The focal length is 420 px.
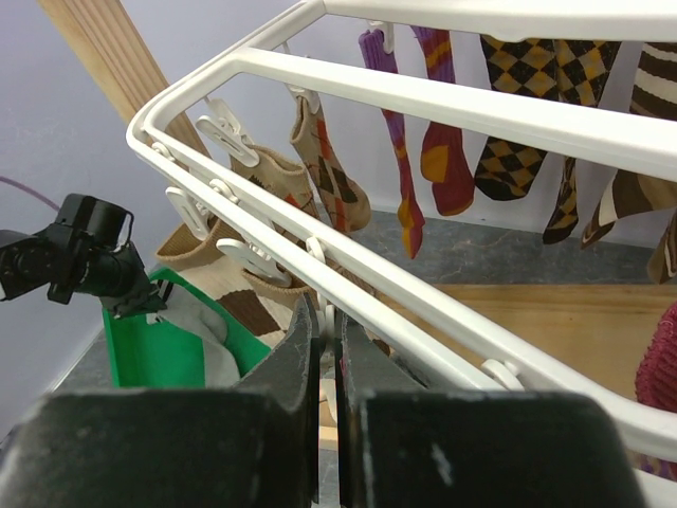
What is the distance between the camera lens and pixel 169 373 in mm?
697

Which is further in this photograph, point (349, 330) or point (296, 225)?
point (296, 225)

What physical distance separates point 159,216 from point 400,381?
39.44 inches

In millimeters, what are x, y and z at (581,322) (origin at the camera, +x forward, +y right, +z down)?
(564, 337, 92)

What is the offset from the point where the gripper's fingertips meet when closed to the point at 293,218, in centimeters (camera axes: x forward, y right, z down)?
(0.9, -1.4, -3.5)

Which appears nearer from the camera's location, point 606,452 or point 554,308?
point 606,452

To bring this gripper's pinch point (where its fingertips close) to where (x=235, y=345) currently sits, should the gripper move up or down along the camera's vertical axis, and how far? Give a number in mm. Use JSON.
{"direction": "down", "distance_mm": 131}

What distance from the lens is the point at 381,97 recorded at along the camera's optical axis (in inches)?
7.58

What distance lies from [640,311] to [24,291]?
0.756 metres

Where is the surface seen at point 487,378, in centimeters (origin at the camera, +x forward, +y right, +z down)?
(10.2, 3.7, 3.1)

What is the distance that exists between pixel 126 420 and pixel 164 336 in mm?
790

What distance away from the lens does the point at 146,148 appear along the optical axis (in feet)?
0.724

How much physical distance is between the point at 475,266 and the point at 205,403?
2.263 feet

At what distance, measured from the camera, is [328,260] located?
0.505 feet

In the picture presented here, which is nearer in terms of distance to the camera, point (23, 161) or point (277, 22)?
point (277, 22)

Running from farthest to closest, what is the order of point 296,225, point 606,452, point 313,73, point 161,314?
point 161,314, point 313,73, point 296,225, point 606,452

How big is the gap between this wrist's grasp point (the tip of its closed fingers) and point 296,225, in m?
0.035

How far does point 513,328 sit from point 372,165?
0.372 metres

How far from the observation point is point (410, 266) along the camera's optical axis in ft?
2.346

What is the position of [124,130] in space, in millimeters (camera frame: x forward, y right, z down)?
(857, -443, -260)

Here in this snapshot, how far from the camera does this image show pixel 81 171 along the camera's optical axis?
0.800 meters

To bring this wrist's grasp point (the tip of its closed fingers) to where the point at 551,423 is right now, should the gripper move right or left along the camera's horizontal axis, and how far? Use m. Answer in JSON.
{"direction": "right", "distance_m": 0.019}

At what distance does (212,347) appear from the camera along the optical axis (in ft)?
2.244

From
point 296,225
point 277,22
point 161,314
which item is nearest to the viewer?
point 296,225

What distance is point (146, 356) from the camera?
0.734 meters

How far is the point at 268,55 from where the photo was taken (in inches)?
9.85

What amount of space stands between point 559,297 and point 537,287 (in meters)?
0.031
